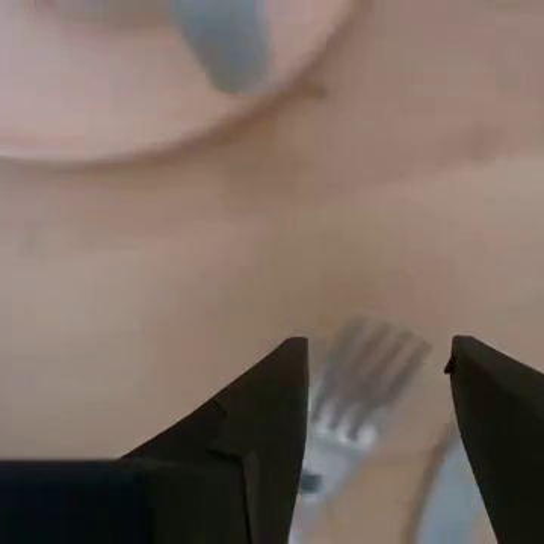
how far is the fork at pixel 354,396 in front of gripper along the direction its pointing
About 45 mm along the axis.
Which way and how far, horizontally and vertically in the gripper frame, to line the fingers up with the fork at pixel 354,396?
It's 2 mm left and 39 mm down in the gripper's frame.
